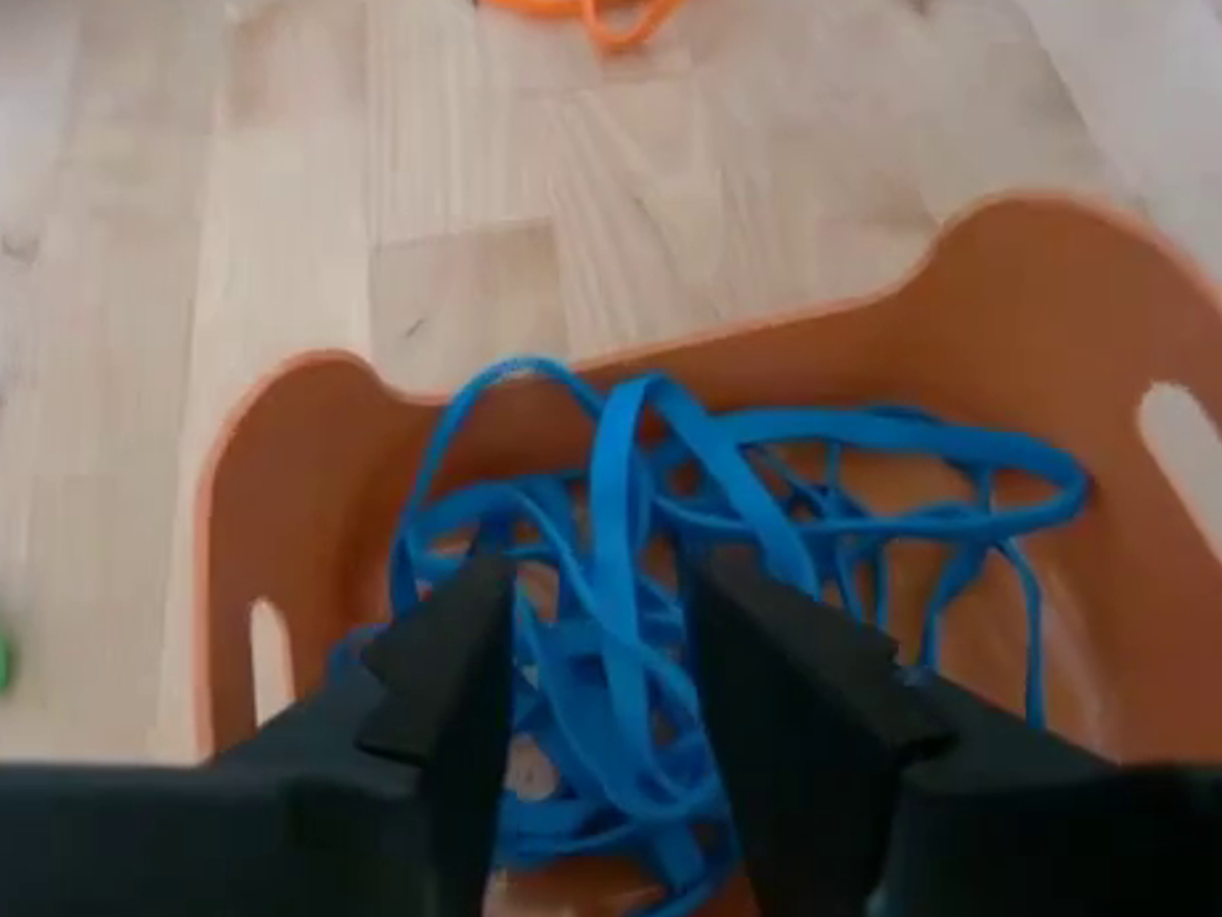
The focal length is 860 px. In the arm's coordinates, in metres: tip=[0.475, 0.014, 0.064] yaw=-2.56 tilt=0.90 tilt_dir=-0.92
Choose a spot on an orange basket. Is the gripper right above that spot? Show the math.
Orange basket: at (1048, 311)
Going straight down, the gripper lands at: (607, 665)
Error right in the picture ≈ 0.079 m
Error up in the picture ≈ 0.056 m
Picture right, in the arm's axes = (cos(yaw), sin(yaw)) = (cos(-2.56), sin(-2.56)) = (-0.836, -0.549)
Picture up, in the arm's axes = (-sin(yaw), cos(yaw)) = (0.549, -0.836)
Move = error right × picture right + error up × picture up = 0.079 × (-0.836, -0.549) + 0.056 × (0.549, -0.836) = (-0.035, -0.090) m
Goal = tip + move = (0.475, 0.014) + (-0.035, -0.090) = (0.440, -0.076) m
Length of the move = √((-0.035)² + (-0.090)²) = 0.097 m
Lined up (within 0.02 m)? 0.097 ≥ 0.02, so no
